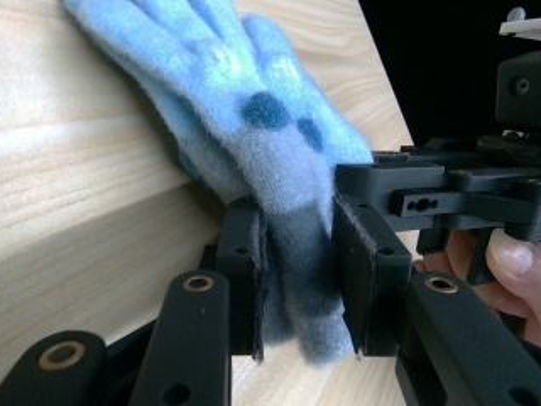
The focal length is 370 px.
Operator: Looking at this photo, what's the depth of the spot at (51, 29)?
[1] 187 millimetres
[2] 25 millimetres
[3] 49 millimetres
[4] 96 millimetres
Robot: [4]
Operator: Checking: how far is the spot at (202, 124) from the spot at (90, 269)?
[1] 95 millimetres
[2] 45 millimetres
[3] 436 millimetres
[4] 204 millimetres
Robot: [2]
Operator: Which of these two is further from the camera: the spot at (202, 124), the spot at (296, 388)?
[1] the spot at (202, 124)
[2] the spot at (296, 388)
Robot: [2]
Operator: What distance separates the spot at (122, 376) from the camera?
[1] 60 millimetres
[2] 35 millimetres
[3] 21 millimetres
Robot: [1]
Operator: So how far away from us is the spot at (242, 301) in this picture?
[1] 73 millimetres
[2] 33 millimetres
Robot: [1]
